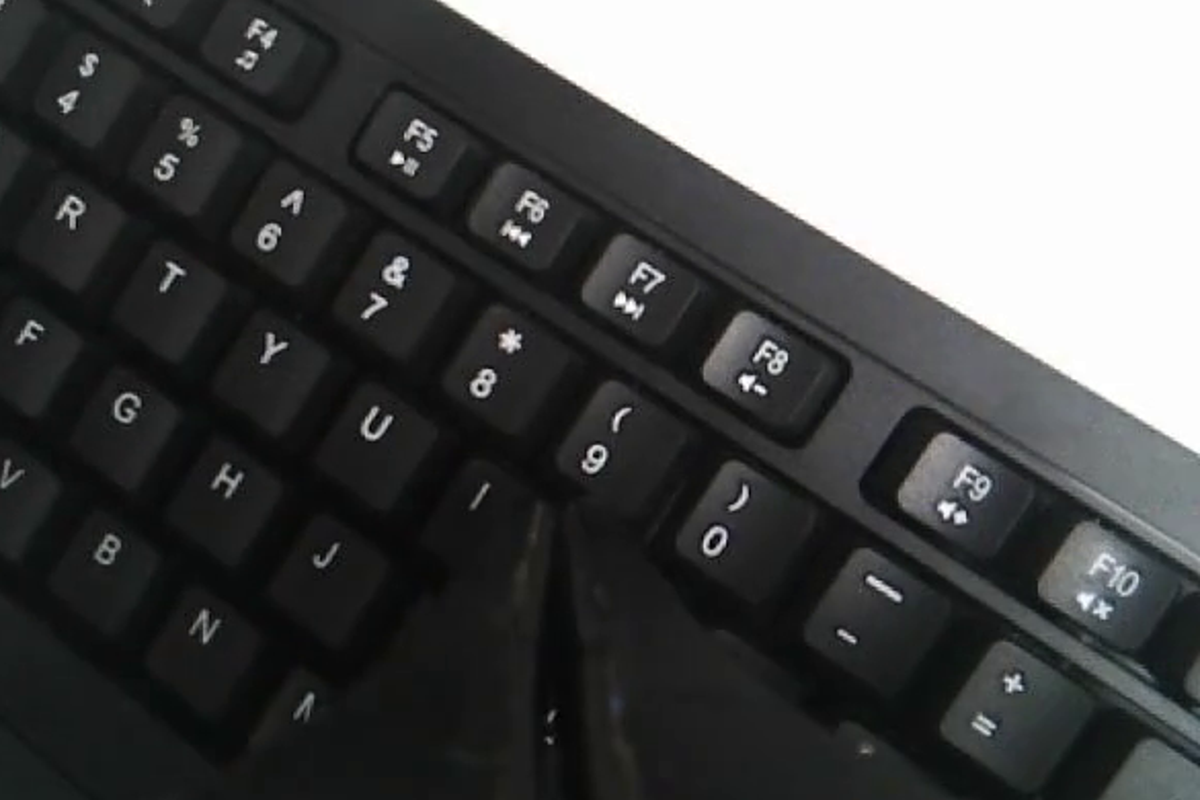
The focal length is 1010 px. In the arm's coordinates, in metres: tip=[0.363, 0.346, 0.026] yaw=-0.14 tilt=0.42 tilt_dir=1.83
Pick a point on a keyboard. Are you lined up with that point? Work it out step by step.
Keyboard: pixel (282, 282)
Where the gripper would land: (572, 597)
Error right in the image ~ -0.043 m
Error up in the image ~ 0.042 m
Image right, in the arm's axes = (cos(yaw), sin(yaw)) = (cos(-0.14), sin(-0.14)) = (0.990, -0.140)
Image up, in the arm's axes = (-sin(yaw), cos(yaw)) = (0.140, 0.990)
Move = error right * image right + error up * image up = -0.043 * (0.990, -0.140) + 0.042 * (0.140, 0.990) = (-0.037, 0.048) m
Target = tip + move = (0.363, 0.346) + (-0.037, 0.048) = (0.326, 0.394) m
Length of the move = sqrt((-0.037)**2 + 0.048**2) = 0.061 m
Lined up (within 0.02 m)? 0.061 >= 0.02, so no
